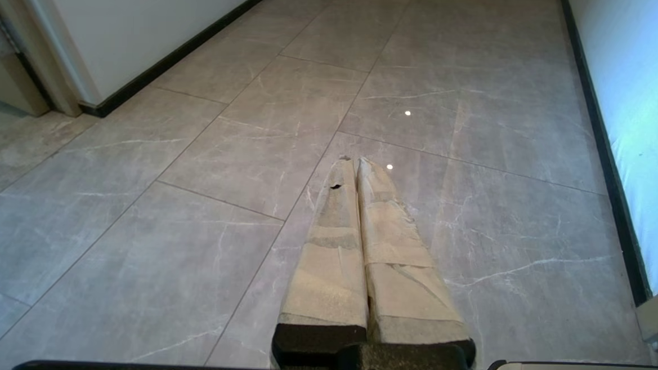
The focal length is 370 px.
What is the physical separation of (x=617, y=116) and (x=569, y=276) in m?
0.618

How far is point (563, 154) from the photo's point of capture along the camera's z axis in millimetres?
1197

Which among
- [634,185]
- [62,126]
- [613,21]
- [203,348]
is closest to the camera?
[203,348]

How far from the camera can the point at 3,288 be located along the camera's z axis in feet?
2.638

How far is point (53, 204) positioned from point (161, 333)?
0.532 meters

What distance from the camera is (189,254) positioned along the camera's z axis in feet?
2.901

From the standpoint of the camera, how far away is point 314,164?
1.133 m

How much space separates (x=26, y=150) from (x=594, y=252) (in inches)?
65.48

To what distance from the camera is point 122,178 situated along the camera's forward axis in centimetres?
105.7

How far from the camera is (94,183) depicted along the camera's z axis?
1038 mm

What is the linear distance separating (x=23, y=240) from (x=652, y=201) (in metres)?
1.542

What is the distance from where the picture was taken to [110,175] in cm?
106.2

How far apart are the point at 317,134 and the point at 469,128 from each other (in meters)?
0.529

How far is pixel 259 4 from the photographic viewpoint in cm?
205.2

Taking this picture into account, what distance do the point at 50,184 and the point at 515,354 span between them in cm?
125.9

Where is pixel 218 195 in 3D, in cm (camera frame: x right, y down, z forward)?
(-31.2, 3.0, 102.7)

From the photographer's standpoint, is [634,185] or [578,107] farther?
[578,107]

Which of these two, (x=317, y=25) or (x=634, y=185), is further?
(x=317, y=25)

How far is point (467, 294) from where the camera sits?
83.5 cm

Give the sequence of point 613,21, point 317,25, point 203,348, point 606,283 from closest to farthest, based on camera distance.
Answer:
point 203,348 < point 606,283 < point 613,21 < point 317,25

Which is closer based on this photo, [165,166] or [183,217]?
[183,217]

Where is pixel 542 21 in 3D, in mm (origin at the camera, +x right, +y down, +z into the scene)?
(1153, -880, 1995)

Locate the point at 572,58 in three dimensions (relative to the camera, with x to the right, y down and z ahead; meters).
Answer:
(1.113, -0.576, 1.691)
